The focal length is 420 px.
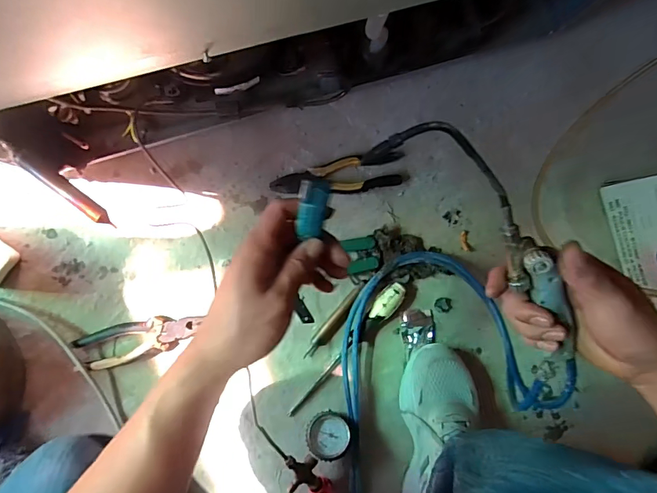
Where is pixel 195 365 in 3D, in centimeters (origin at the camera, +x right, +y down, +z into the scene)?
(-9.3, 8.4, 29.4)

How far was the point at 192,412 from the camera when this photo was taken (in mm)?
298

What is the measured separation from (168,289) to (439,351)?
40.8cm

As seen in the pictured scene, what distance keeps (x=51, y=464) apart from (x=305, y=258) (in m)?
0.273

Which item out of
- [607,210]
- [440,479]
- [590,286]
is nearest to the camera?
[590,286]

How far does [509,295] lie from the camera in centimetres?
35.7

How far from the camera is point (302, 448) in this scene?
635 mm

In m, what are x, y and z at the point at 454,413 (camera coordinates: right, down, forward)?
(0.177, 0.235, 0.605)

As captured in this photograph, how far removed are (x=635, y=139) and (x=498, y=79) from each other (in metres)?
0.214

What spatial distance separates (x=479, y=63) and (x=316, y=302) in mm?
443

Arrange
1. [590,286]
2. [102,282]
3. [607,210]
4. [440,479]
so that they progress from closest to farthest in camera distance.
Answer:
[590,286], [440,479], [102,282], [607,210]

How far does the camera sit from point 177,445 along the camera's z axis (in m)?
0.295

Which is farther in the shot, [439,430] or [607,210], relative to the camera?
[607,210]

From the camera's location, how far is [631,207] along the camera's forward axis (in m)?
0.653

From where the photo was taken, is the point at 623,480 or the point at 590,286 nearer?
the point at 590,286

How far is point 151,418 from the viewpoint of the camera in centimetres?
28.5

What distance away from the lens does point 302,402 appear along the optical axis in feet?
2.104

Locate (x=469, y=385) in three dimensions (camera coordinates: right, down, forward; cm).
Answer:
(20.9, 20.7, 63.6)

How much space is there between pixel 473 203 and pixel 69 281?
1.994 ft

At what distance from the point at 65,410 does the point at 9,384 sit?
0.262 ft

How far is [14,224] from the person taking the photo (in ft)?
1.948

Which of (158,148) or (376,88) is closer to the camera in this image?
(158,148)

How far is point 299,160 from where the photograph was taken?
2.107 ft
